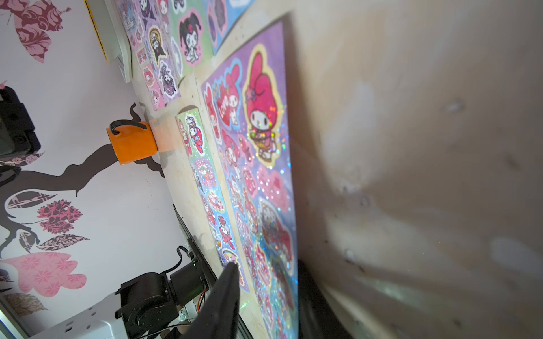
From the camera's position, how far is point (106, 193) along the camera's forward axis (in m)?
0.556

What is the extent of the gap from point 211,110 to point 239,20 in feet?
0.192

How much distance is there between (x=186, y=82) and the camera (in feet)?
0.463

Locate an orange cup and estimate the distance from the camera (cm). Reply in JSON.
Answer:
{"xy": [132, 142], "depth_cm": 44.3}

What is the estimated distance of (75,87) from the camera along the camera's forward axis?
491 millimetres

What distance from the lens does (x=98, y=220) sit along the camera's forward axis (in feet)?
1.817

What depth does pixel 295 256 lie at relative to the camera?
7.6 cm

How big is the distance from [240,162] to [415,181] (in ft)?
0.240

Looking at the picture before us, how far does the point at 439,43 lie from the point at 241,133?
6.9cm

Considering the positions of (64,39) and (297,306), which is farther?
(64,39)

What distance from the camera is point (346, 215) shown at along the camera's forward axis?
59 millimetres

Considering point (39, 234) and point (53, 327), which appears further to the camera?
point (39, 234)

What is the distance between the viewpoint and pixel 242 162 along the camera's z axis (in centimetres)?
9.7

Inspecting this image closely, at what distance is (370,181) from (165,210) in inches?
28.40

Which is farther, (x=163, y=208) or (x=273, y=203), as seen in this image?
(x=163, y=208)

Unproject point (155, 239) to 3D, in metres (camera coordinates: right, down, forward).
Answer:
(-0.370, 0.241, 0.646)

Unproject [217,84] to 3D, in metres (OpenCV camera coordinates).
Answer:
(-0.024, -0.037, 0.097)

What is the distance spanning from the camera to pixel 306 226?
0.077 m
